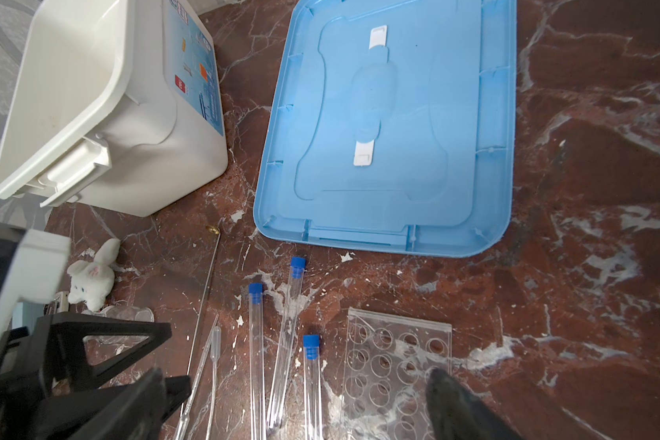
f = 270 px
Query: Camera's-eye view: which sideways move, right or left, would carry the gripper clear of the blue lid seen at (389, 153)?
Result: left
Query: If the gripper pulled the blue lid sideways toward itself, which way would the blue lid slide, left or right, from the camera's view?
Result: left
